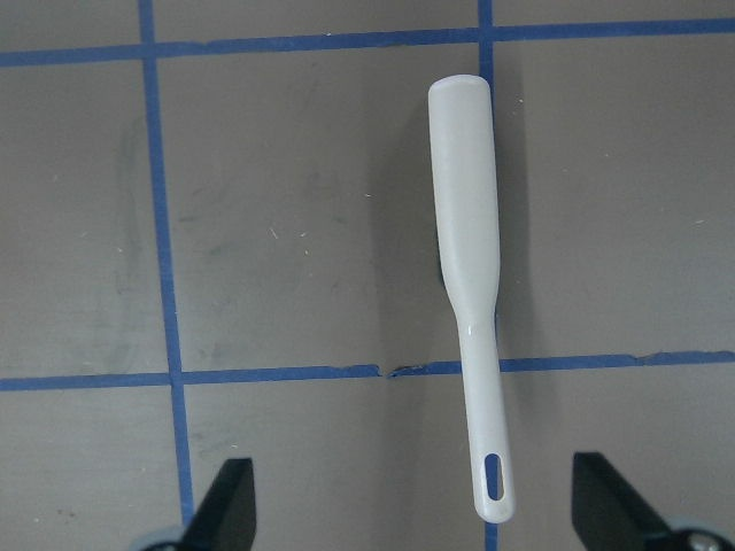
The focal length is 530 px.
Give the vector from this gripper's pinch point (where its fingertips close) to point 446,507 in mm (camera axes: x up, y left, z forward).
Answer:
(-124, -48, 258)

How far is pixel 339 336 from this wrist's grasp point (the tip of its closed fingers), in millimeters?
242

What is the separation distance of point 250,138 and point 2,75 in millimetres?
181

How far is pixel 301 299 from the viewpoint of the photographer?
39.6 cm

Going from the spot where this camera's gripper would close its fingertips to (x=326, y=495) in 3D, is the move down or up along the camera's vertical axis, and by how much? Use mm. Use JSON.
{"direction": "down", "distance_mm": 113}

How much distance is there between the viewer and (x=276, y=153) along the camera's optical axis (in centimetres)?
38.1

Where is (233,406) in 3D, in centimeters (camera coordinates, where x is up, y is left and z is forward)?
(-9.9, 10.4, 40.8)

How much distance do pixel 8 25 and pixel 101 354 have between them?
24.2 centimetres

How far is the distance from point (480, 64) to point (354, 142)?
10.3 cm

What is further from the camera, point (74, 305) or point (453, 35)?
point (74, 305)

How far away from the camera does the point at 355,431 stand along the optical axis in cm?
41.0

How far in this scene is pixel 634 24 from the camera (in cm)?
36.5

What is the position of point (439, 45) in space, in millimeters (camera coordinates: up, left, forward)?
(161, -49, 369)

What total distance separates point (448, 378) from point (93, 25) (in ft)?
1.175

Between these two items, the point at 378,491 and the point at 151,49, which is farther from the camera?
the point at 378,491

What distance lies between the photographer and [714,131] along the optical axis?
0.375 meters

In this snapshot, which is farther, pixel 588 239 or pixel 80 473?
pixel 80 473

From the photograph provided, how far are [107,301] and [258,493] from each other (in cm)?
18.8

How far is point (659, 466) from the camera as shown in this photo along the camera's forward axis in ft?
1.351

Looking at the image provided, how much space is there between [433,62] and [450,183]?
0.099 m

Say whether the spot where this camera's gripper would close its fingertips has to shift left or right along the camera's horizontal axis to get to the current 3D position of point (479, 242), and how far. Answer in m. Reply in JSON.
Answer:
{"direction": "right", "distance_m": 0.057}

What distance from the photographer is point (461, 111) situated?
1.066 feet

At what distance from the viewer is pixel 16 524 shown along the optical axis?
0.424 meters

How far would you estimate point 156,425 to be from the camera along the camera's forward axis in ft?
1.348

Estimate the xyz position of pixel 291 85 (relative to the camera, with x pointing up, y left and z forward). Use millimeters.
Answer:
(135, 55, 374)
